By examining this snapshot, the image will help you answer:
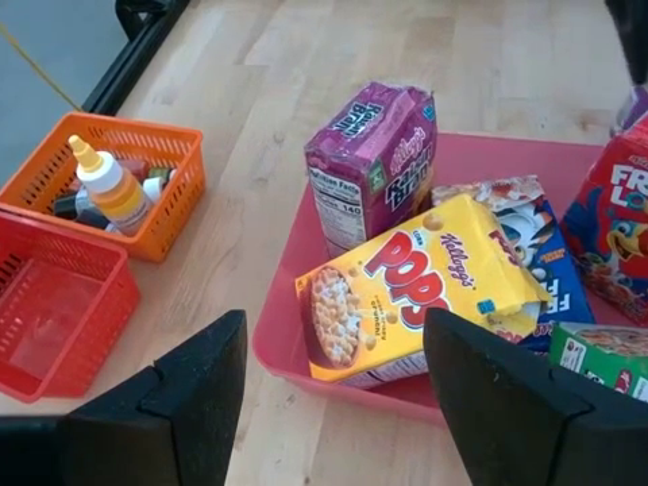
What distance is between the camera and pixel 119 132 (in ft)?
1.26

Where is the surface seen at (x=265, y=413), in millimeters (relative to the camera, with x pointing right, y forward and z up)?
(-39, 283, -112)

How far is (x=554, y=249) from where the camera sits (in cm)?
27.5

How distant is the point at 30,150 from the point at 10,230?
174.8cm

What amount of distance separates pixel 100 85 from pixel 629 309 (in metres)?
0.53

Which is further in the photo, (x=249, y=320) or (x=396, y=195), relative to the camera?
(x=249, y=320)

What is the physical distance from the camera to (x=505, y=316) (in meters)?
0.22

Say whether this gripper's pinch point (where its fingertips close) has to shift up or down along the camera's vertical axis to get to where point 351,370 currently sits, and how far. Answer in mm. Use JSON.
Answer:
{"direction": "down", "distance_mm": 50}

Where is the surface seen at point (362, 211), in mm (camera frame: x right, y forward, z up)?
(21, 246, 18)

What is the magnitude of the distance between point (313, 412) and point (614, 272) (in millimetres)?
203

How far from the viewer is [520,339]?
0.23 m

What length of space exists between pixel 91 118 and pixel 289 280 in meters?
0.25

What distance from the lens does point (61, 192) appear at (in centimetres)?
38.8

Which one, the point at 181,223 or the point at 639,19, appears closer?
the point at 639,19

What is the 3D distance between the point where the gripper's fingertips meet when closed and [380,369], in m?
0.14

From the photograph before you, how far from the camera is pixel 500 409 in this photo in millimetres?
75

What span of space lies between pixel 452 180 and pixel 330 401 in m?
0.18

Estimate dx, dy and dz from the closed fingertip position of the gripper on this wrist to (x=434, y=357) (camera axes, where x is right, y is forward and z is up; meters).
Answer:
(0.023, -0.009, -0.006)

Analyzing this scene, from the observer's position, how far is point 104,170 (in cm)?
28.5

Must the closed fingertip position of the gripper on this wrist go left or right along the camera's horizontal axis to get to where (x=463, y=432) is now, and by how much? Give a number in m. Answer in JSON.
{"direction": "right", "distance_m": 0.025}

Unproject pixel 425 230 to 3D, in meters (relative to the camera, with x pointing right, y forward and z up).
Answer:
(0.056, 0.250, 0.007)

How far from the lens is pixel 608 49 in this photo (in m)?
0.42

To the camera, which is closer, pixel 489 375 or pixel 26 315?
pixel 489 375

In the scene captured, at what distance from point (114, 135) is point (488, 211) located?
1.074ft

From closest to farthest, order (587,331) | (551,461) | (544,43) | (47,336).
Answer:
1. (551,461)
2. (587,331)
3. (47,336)
4. (544,43)

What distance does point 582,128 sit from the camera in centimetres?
37.8

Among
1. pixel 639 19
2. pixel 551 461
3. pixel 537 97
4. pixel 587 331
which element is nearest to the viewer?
pixel 551 461
